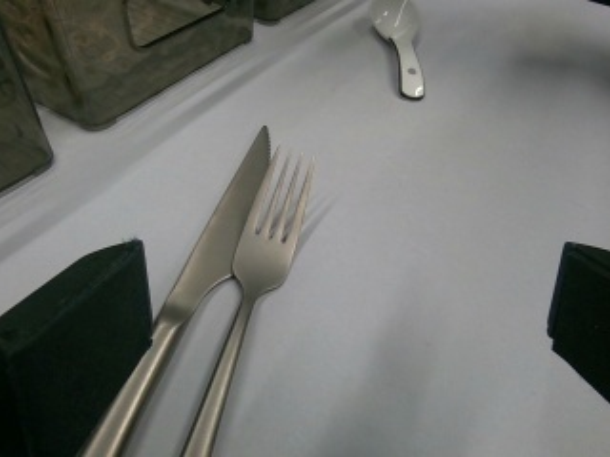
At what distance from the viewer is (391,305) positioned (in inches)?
6.66

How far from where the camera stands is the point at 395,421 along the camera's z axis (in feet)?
0.46

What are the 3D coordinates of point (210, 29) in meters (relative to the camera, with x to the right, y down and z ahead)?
(-0.059, -0.124, 0.258)

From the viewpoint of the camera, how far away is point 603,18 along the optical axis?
419 mm

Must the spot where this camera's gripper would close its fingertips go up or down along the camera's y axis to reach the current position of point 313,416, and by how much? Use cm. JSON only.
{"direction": "down", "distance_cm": 5.5}

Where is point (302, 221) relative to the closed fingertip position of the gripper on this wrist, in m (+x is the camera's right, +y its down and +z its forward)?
(-0.013, -0.011, 0.078)

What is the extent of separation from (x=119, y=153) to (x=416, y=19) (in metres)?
0.26

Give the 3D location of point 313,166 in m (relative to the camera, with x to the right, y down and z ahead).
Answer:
(0.005, -0.032, 0.218)

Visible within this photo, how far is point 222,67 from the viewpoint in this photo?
10.80 inches

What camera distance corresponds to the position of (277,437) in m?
0.13

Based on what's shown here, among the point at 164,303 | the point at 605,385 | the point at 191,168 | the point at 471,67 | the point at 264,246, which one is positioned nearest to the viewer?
the point at 605,385

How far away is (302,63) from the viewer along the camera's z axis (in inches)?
11.44

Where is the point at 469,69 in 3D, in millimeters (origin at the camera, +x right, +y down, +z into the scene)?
(126, -122, 313)

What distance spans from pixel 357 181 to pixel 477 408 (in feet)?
0.39

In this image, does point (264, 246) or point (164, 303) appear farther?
point (264, 246)

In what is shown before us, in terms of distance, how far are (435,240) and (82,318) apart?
163mm

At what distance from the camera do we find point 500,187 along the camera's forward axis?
226 millimetres

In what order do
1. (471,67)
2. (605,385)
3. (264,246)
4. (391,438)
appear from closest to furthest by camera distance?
(605,385)
(391,438)
(264,246)
(471,67)

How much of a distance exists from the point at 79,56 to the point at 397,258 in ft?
0.56

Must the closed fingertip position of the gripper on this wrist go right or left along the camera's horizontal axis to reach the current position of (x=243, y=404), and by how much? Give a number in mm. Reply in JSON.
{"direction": "left", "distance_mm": 32}

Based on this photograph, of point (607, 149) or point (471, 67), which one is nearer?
point (607, 149)

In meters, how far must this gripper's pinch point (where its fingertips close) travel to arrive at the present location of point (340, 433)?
0.06

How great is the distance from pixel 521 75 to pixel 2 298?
354 millimetres

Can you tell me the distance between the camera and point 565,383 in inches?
6.09

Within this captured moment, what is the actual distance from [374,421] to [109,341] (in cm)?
9.9

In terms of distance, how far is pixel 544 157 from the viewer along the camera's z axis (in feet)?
0.82

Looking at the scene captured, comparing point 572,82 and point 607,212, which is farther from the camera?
point 572,82
